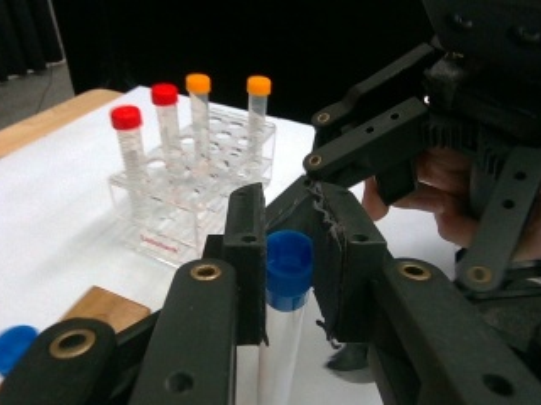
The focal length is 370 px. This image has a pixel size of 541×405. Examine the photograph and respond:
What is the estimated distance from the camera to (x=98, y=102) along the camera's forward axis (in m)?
0.59

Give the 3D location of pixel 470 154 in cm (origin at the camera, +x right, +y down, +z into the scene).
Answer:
(7.8, -1.9, 14.5)

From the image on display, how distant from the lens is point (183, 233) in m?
0.31

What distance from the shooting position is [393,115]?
145 mm

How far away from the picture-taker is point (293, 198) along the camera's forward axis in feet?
0.43

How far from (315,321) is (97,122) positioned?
1.345 ft

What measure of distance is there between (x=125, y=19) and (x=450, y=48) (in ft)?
4.07

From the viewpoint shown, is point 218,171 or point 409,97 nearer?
point 409,97

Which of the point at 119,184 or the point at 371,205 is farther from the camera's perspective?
the point at 119,184

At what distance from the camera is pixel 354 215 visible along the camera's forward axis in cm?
8.5

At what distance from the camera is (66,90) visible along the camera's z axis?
205.6 cm

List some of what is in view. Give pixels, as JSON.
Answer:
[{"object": "blue-capped clear tube", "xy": [284, 296]}]

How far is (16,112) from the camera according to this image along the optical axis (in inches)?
71.61

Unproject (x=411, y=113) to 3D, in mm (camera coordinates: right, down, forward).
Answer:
(54, -34, 142)

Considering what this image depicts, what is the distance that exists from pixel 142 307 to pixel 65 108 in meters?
0.51

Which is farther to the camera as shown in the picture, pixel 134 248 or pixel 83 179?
pixel 83 179

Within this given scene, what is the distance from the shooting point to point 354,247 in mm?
73

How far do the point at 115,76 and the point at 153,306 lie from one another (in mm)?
1257
